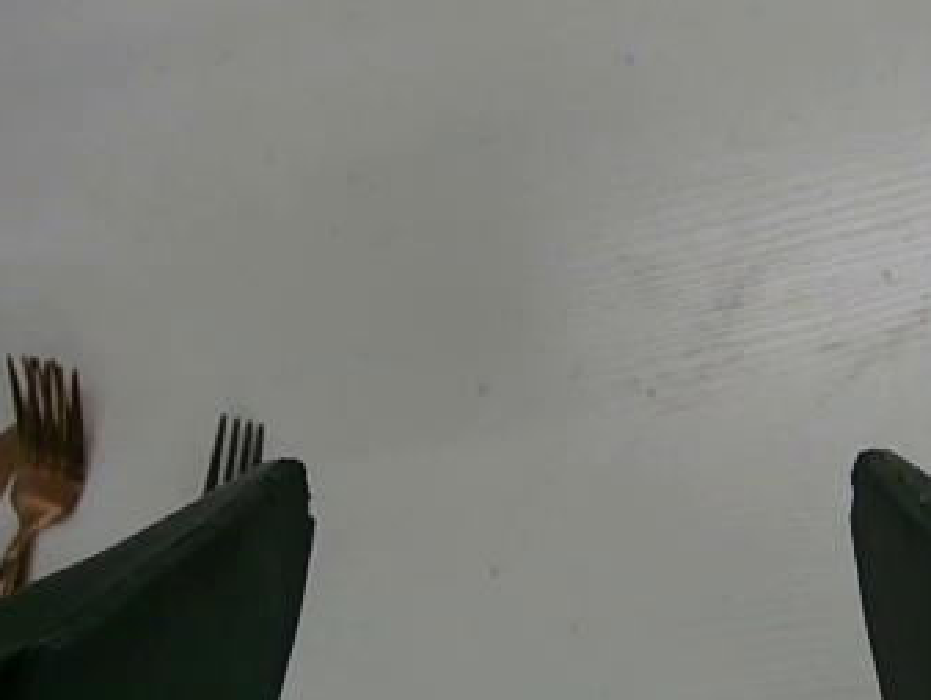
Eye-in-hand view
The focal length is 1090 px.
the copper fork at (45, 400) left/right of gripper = left
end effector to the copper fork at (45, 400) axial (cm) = 16
